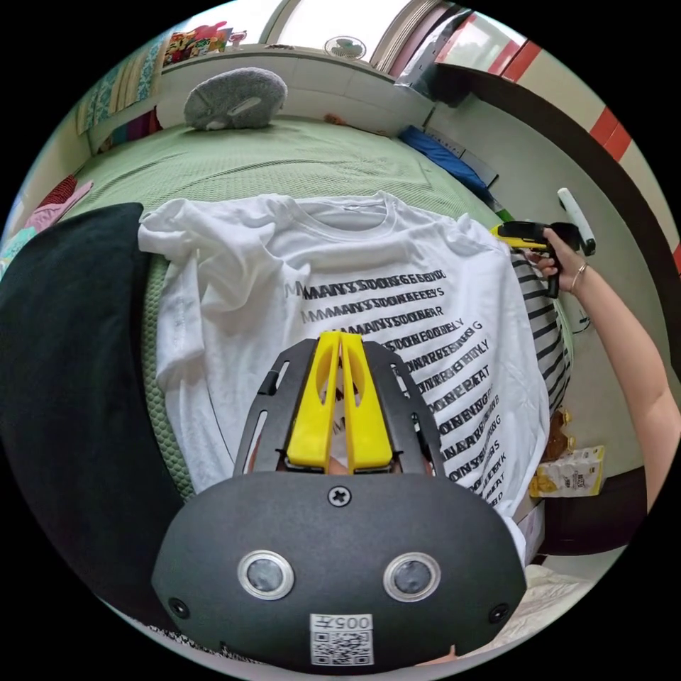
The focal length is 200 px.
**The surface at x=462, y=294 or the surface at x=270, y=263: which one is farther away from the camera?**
It would be the surface at x=462, y=294.

